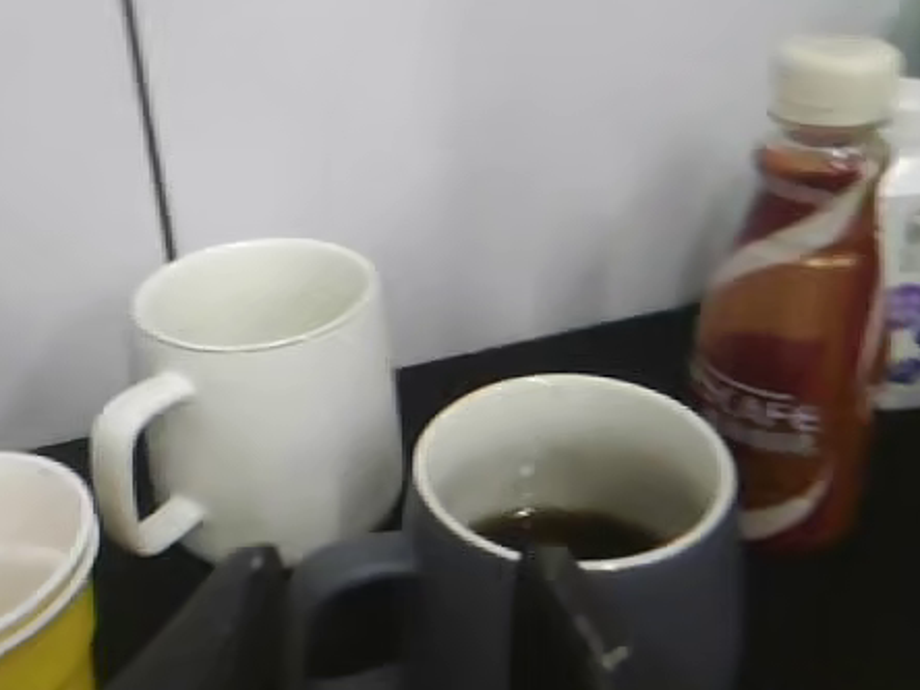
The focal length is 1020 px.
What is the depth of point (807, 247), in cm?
29.6
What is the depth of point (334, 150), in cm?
40.9
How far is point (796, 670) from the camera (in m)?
0.29
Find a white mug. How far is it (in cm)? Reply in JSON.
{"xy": [266, 396], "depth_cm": 31.8}
